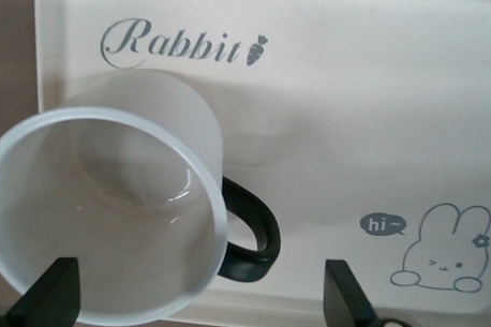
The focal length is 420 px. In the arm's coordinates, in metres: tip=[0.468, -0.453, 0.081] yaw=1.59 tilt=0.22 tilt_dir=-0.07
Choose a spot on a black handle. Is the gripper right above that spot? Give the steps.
Black handle: at (247, 265)
Where the gripper would land: (201, 281)
Gap right in the image ≈ 0.018 m
Gap up in the image ≈ -0.003 m
Image right, in the arm's axes = (cos(yaw), sin(yaw)) = (cos(1.59), sin(1.59)) = (-0.019, 1.000)
Image up, in the arm's axes = (-sin(yaw), cos(yaw)) = (-1.000, -0.019)
Move = gap right × image right + gap up × image up = 0.018 × (-0.019, 1.000) + (-0.003) × (-1.000, -0.019) = (0.003, 0.018) m
Target = tip + move = (0.468, -0.453) + (0.003, 0.018) = (0.471, -0.435) m
Length of the move = √(0.003² + 0.018²) = 0.018 m
Lined up (within 0.02 m)? 0.018 < 0.02, so yes
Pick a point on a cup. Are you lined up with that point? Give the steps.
Cup: at (108, 179)
Where the gripper would land: (201, 281)
Gap right in the image ≈ -0.059 m
Gap up in the image ≈ 0.008 m
Image right, in the arm's axes = (cos(yaw), sin(yaw)) = (cos(1.59), sin(1.59)) = (-0.019, 1.000)
Image up, in the arm's axes = (-sin(yaw), cos(yaw)) = (-1.000, -0.019)
Move = gap right × image right + gap up × image up = -0.059 × (-0.019, 1.000) + 0.008 × (-1.000, -0.019) = (-0.007, -0.059) m
Target = tip + move = (0.468, -0.453) + (-0.007, -0.059) = (0.461, -0.512) m
Length of the move = √((-0.007)² + (-0.059)²) = 0.059 m
Lined up (within 0.02 m)? 0.059 ≥ 0.02, so no
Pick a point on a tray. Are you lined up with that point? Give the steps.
Tray: at (389, 108)
Where the gripper would land: (201, 281)
Gap right in the image ≈ 0.097 m
Gap up in the image ≈ 0.048 m
Image right, in the arm's axes = (cos(yaw), sin(yaw)) = (cos(1.59), sin(1.59)) = (-0.019, 1.000)
Image up, in the arm's axes = (-sin(yaw), cos(yaw)) = (-1.000, -0.019)
Move = gap right × image right + gap up × image up = 0.097 × (-0.019, 1.000) + 0.048 × (-1.000, -0.019) = (-0.050, 0.096) m
Target = tip + move = (0.468, -0.453) + (-0.050, 0.096) = (0.418, -0.357) m
Length of the move = √((-0.050)² + 0.096²) = 0.108 m
Lined up (within 0.02 m)? 0.108 ≥ 0.02, so no
